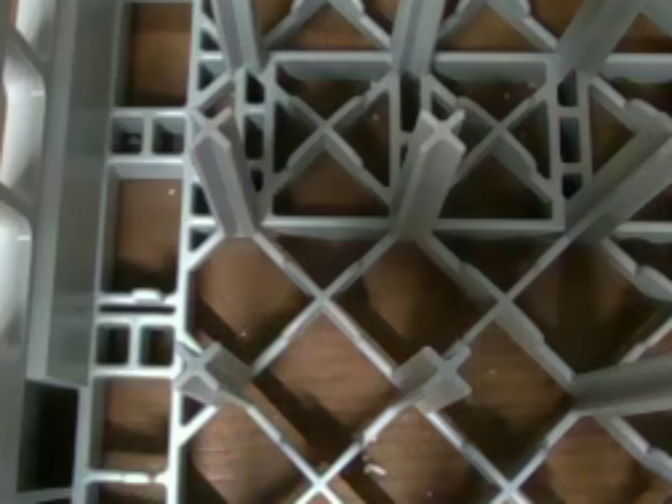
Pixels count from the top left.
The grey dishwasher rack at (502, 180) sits 11.1 inches from the camera.
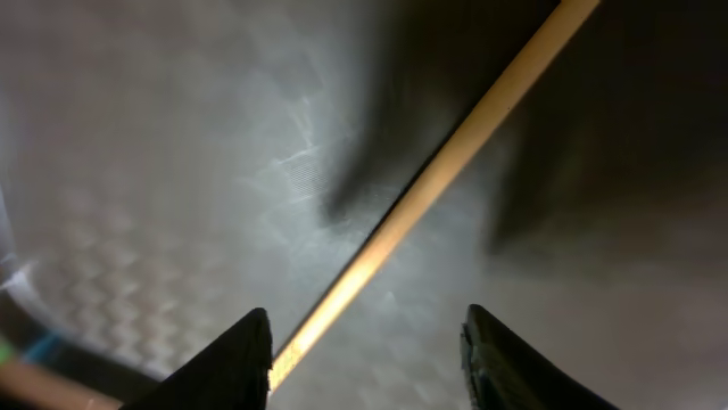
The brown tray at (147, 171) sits 4.8 inches from the camera.
